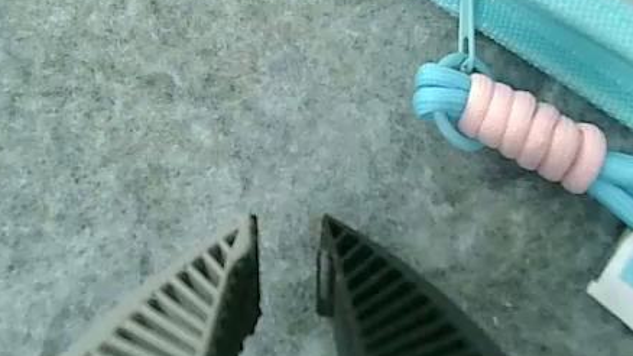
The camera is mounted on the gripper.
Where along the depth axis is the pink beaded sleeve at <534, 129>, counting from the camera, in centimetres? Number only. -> 14.0
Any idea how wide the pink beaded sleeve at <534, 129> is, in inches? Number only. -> 0.6
